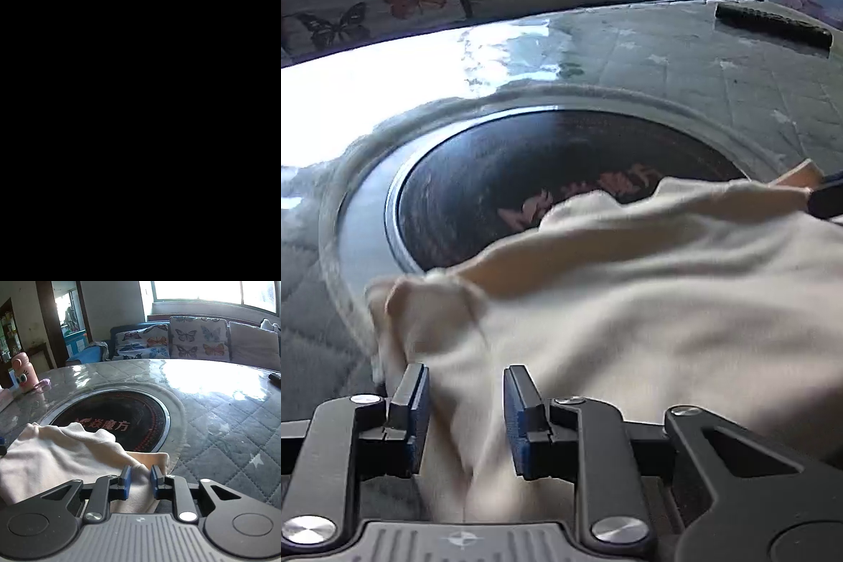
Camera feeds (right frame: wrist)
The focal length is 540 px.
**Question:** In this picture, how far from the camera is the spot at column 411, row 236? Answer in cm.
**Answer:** 27.8

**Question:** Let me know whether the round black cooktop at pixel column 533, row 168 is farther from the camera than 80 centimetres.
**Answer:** nope

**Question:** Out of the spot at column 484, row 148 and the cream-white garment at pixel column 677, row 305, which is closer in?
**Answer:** cream-white garment at pixel column 677, row 305

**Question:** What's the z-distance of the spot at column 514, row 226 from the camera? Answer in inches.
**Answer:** 11.4

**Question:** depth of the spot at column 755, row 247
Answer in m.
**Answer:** 0.251

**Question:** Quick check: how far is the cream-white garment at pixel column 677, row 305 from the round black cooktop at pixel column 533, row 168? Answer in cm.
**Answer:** 16.0

